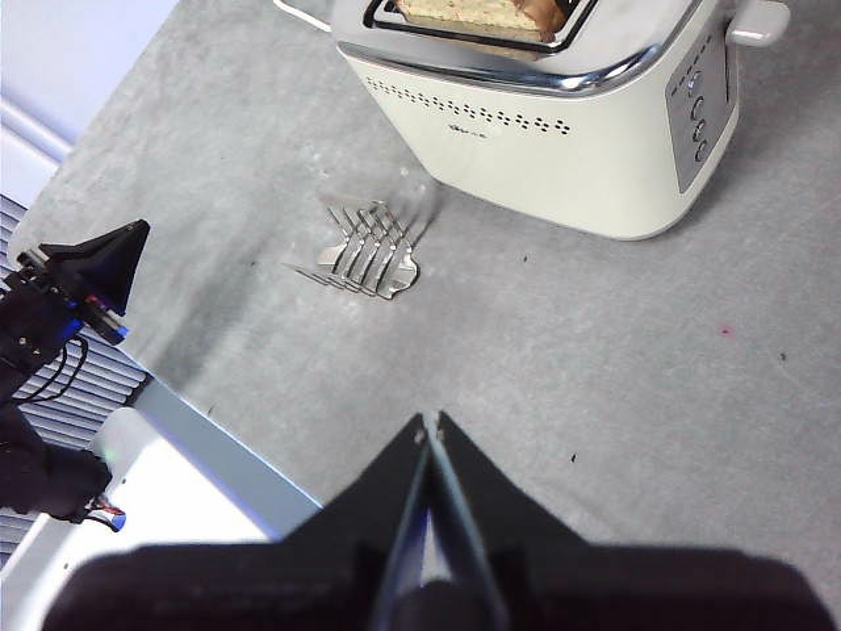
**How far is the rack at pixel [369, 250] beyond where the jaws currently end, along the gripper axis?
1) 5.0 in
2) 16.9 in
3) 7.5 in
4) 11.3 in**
2)

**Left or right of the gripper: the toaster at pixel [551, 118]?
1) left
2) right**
2)

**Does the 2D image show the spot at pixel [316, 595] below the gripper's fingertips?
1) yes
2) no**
1)

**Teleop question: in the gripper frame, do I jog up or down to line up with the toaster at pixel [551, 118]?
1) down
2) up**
2)

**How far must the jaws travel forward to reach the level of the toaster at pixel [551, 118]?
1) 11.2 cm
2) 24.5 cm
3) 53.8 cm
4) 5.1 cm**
2)

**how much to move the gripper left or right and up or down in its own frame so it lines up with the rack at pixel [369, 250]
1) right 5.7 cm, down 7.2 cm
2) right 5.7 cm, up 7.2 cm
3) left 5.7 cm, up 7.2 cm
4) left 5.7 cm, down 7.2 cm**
4)

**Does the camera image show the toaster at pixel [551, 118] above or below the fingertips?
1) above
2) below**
1)

